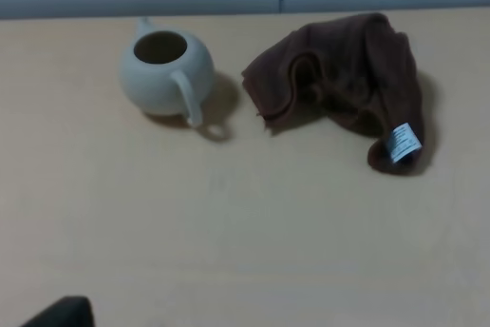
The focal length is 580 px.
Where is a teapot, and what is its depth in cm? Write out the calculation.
Position in the image: (165, 74)
Edge pixels: (123, 58), (212, 86)
Span in the image = sqrt((212 - 123)^2 + (86 - 58)^2) = 93 px
True span: about 8.2 cm
Distance from the camera = focal length * true span / span in the image = 580 * 8.2 / 93 = 51.1 cm
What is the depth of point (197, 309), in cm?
42.7
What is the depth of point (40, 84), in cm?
59.1
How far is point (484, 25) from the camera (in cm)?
64.0
